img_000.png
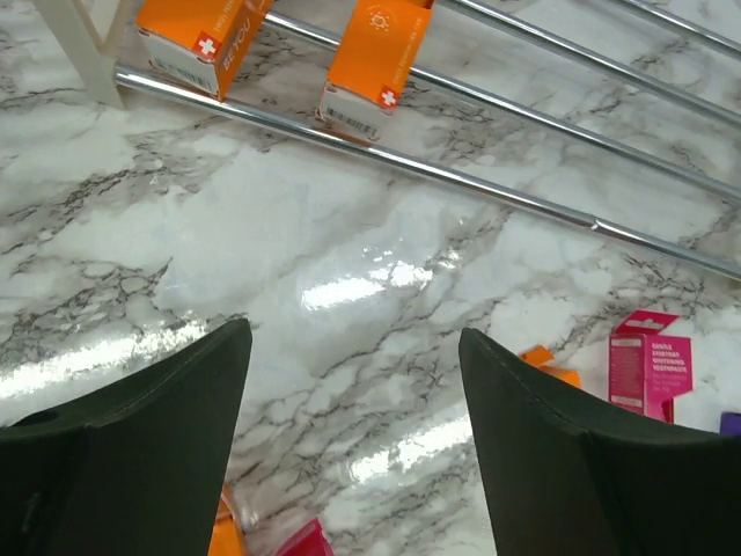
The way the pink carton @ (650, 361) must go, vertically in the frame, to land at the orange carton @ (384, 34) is up.
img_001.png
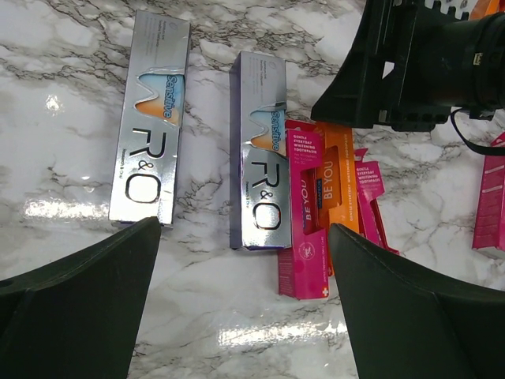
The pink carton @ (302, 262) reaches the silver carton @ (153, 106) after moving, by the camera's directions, 12.6cm to the left, 13.2cm up and 2.1cm back.
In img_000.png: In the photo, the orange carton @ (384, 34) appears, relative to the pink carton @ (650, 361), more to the left.
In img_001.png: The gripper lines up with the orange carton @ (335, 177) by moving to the right.
